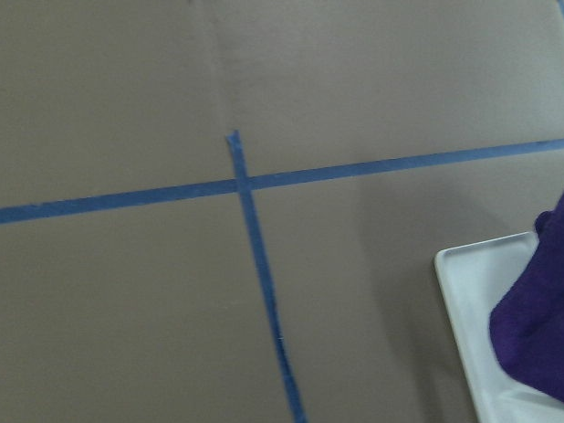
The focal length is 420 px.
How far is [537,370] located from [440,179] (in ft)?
0.505

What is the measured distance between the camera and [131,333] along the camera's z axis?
0.889ft

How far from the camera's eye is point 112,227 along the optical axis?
0.284 meters

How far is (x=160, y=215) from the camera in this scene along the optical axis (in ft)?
0.959

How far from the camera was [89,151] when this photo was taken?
0.293 m

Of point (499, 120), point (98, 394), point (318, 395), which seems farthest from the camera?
point (499, 120)

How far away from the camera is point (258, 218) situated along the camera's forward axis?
0.307 meters

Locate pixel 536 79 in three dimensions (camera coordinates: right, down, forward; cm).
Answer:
(23.9, -12.4, 39.7)

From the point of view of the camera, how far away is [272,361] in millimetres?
285

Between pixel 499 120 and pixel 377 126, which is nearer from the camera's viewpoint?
pixel 377 126

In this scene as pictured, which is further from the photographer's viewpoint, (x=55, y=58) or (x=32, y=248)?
(x=55, y=58)

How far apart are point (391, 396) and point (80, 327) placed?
0.698ft

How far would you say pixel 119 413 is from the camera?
259 mm

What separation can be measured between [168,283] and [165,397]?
0.071 metres

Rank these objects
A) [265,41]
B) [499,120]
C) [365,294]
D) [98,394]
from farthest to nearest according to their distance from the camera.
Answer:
1. [499,120]
2. [265,41]
3. [365,294]
4. [98,394]

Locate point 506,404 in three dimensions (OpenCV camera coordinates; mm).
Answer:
(166, 143, 312)

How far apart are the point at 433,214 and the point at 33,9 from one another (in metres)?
0.337

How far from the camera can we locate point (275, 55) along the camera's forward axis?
34.2cm

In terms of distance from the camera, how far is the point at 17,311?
260 mm

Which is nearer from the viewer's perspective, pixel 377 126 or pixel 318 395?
pixel 318 395

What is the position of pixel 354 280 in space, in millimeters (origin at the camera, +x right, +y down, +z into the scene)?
(53, 50, 312)

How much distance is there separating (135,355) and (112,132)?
0.152 metres

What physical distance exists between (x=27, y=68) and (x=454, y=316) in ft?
1.176
